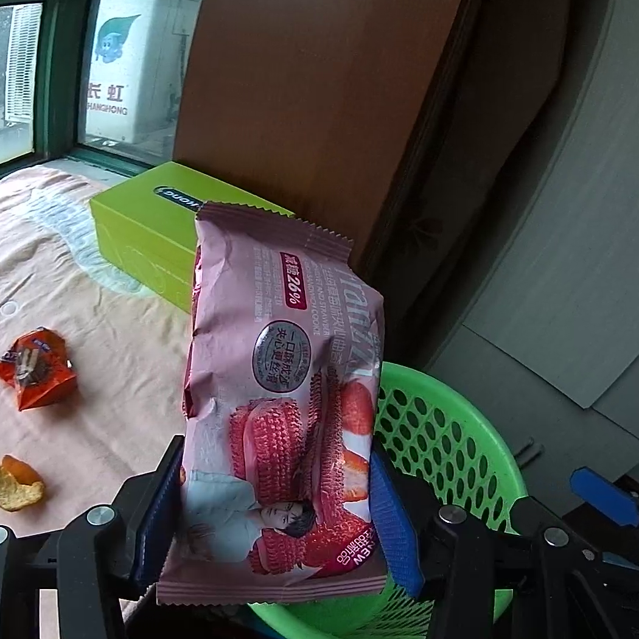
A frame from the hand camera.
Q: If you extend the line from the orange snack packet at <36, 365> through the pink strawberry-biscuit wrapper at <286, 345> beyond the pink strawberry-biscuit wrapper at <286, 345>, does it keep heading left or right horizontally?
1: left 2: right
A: 2
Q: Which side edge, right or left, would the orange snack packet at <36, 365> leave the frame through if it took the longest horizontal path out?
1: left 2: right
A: 2
